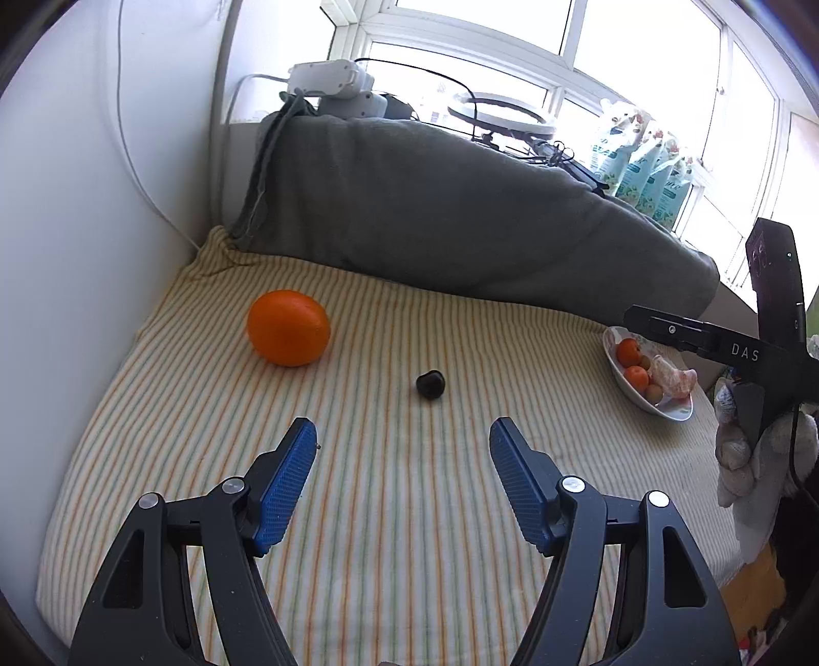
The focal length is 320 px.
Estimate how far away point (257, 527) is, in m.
0.062
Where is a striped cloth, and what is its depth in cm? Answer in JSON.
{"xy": [405, 558], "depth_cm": 15.7}
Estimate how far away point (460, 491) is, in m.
0.203
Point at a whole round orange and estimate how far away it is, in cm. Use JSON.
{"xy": [288, 327], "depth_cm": 23.6}
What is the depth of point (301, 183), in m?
0.312
